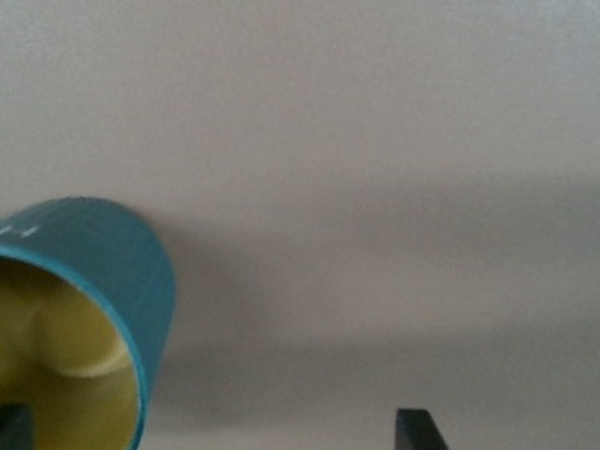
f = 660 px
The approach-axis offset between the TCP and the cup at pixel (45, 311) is 97mm.
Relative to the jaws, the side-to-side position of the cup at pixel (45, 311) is 74mm left.
